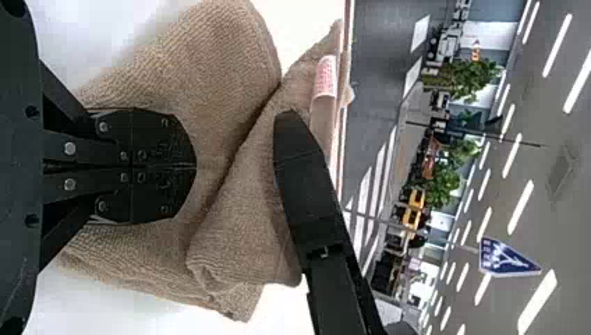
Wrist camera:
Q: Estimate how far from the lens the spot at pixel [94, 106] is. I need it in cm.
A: 16.1
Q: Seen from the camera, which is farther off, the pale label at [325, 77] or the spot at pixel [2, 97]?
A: pale label at [325, 77]
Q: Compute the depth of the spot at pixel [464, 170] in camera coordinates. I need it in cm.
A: 816.3
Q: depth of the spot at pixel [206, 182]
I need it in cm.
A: 22.5
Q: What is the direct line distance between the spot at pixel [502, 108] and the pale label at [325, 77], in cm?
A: 909.1
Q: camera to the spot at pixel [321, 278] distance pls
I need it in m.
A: 0.132
